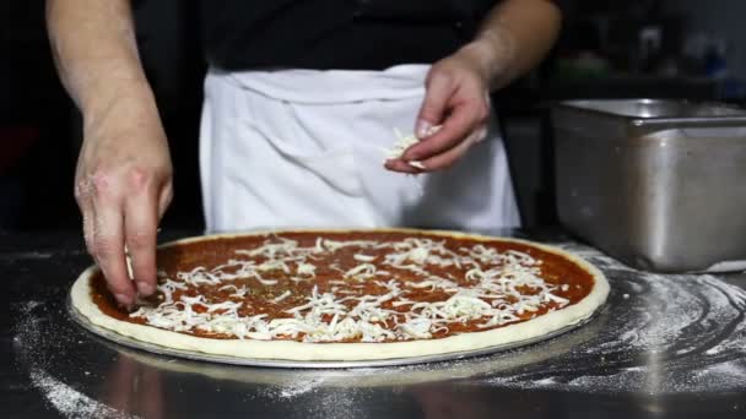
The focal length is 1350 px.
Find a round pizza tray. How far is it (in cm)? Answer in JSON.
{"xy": [306, 364], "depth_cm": 106.1}
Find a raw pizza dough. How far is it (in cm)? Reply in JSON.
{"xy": [355, 347], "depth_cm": 107.1}
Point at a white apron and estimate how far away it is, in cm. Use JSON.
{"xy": [335, 156], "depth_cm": 152.2}
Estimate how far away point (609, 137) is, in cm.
134.6
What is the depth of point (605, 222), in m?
1.39
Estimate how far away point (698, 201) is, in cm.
129.2
